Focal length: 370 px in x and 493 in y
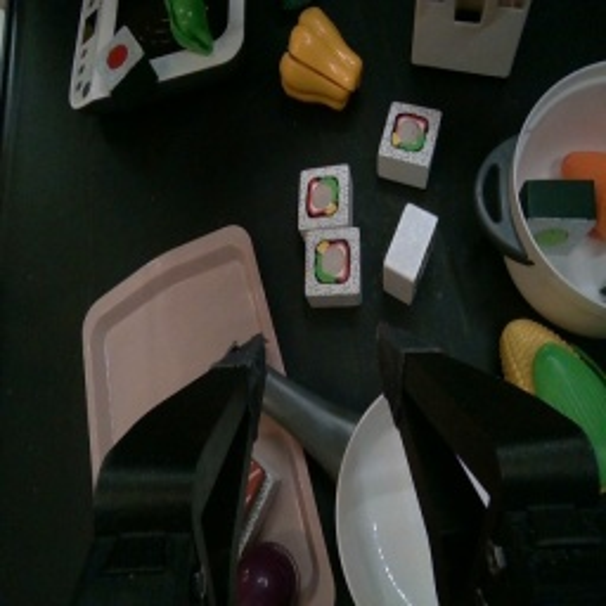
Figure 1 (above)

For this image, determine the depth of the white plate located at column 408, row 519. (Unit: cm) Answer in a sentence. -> Along the camera's viewing axis, the white plate located at column 408, row 519 is 22.5 centimeters out.
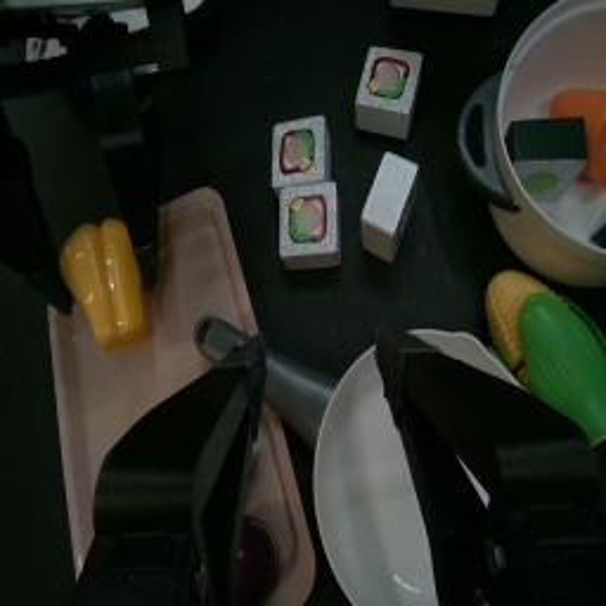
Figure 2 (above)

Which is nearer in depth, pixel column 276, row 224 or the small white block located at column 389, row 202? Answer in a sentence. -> Comparing how far pixel column 276, row 224 and the small white block located at column 389, row 202 are from the camera, the nearer is the small white block located at column 389, row 202.
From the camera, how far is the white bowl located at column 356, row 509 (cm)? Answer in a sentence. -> The white bowl located at column 356, row 509 appears at a camera distance of 21.1 centimeters.
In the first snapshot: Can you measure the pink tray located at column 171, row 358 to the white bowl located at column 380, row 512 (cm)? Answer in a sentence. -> In the real scene, the pink tray located at column 171, row 358 and the white bowl located at column 380, row 512 are separated by 17.2 centimeters, point to point.
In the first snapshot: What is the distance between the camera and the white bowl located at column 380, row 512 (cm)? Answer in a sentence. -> The white bowl located at column 380, row 512 appears at a camera distance of 22.7 centimeters.
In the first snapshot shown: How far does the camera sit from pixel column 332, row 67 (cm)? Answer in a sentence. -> Looking through the camera, pixel column 332, row 67 is about 28.5 centimeters away.
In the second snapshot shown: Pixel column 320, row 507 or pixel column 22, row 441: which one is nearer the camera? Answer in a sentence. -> Between pixel column 22, row 441 and pixel column 320, row 507, the nearer to the camera turns out to be pixel column 320, row 507.
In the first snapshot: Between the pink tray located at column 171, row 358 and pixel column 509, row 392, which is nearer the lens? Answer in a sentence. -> In the comparison between pixel column 509, row 392 and the pink tray located at column 171, row 358, the closer to the camera is pixel column 509, row 392.
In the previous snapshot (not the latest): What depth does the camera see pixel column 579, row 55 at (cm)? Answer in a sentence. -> From the lens, pixel column 579, row 55 is about 28.2 centimeters away.
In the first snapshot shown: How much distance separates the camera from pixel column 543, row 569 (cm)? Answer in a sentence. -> The picture puts pixel column 543, row 569 at a depth of 6.6 centimeters.
